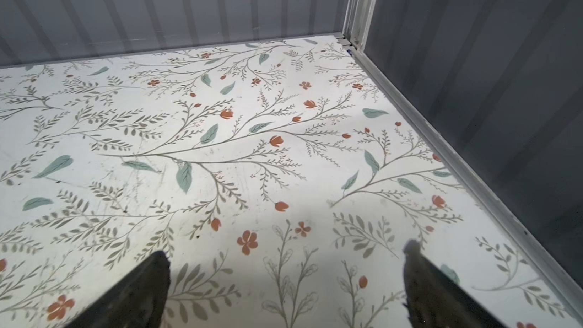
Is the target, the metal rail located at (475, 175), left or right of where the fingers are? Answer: Easy: right.
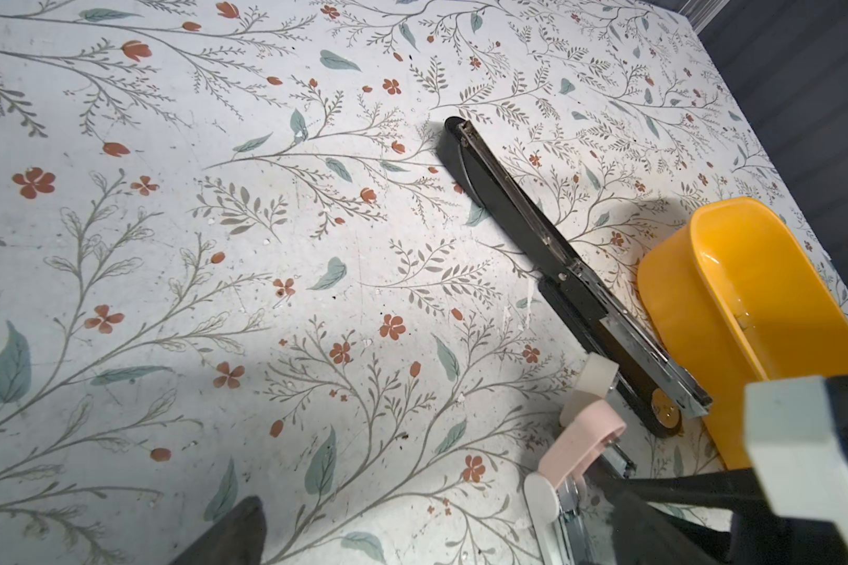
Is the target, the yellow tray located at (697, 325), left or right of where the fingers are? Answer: Easy: right.
